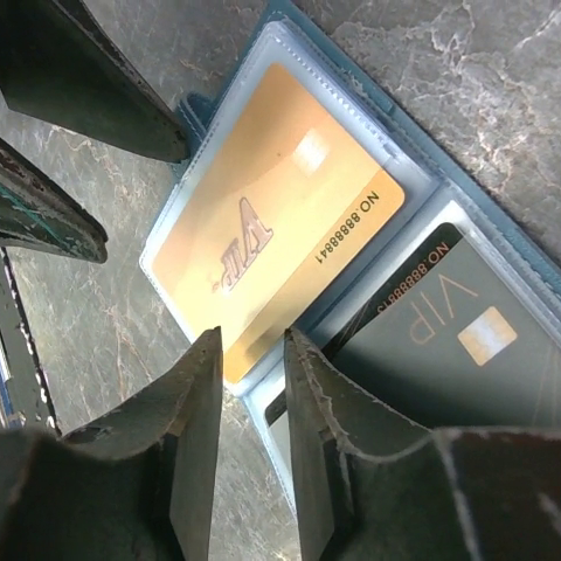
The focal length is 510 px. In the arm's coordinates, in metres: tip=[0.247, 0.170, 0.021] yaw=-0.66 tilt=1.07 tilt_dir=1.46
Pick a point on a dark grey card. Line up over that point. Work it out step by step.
Dark grey card: pixel (455, 355)
Spot straight below the gripper: (256, 338)
Gap right in the picture ≈ 0.058 m
Gap up in the picture ≈ 0.002 m
Picture right, in the arm's axes = (cos(yaw), sin(yaw)) = (cos(-0.66), sin(-0.66)) = (0.790, -0.613)
Picture up, in the arm's axes = (-sin(yaw), cos(yaw)) = (0.613, 0.790)
Move = gap right * picture right + gap up * picture up = 0.058 * (0.790, -0.613) + 0.002 * (0.613, 0.790) = (0.047, -0.034) m
New position = tip + move = (0.247, 0.170) + (0.047, -0.034) = (0.294, 0.136) m
Length of the move = sqrt(0.047^2 + (-0.034)^2) = 0.058 m
Lined up to begin with (within 0.02 m)? 0.058 >= 0.02, so no
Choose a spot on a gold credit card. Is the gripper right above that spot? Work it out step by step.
Gold credit card: pixel (296, 198)
Spot straight below the gripper: (256, 338)
Gap right in the picture ≈ 0.017 m
Gap up in the picture ≈ 0.040 m
Picture right, in the arm's axes = (cos(yaw), sin(yaw)) = (cos(-0.66), sin(-0.66)) = (0.790, -0.613)
Picture up, in the arm's axes = (-sin(yaw), cos(yaw)) = (0.613, 0.790)
Move = gap right * picture right + gap up * picture up = 0.017 * (0.790, -0.613) + 0.040 * (0.613, 0.790) = (0.038, 0.021) m
New position = tip + move = (0.247, 0.170) + (0.038, 0.021) = (0.285, 0.191) m
Length of the move = sqrt(0.038^2 + 0.021^2) = 0.043 m
Lined up (within 0.02 m)? 0.043 >= 0.02, so no
